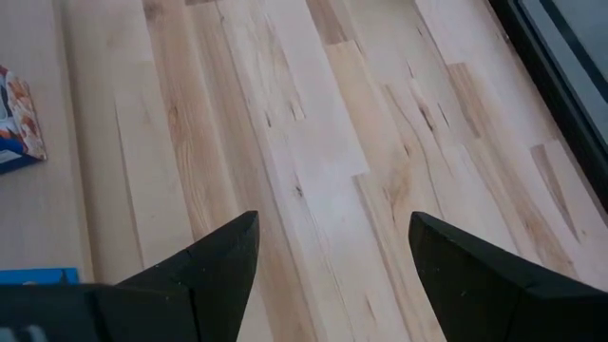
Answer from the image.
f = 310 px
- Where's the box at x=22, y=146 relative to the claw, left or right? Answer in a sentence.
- Relative to my fingers, the box at x=22, y=146 is on my left.
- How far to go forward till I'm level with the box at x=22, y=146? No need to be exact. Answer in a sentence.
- Along the tool axis, the box at x=22, y=146 sits beyond the tool tip by 107 mm.
